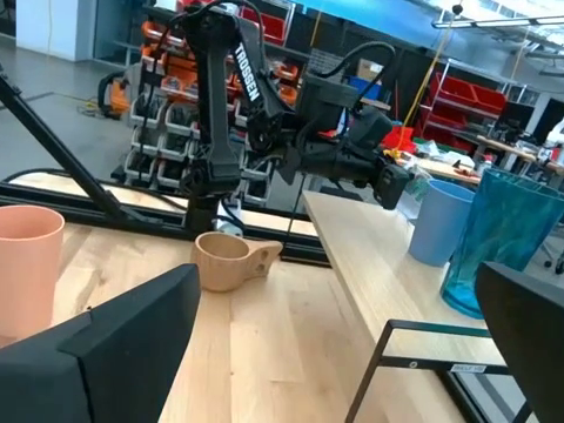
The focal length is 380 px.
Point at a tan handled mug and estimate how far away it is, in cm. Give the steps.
Location: (232, 259)
Opposite edges: (236, 237), (236, 287)
Size in pixels = 287 - 237 = 50 px
Real size: about 7.9 cm
Depth = focal length * real size / size in pixels = 380 * 7.9 / 50 = 60.0 cm
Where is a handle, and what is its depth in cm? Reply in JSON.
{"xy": [266, 250], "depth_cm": 63.1}
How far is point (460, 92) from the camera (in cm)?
471.4
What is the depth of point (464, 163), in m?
2.918
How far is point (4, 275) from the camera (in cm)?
37.3
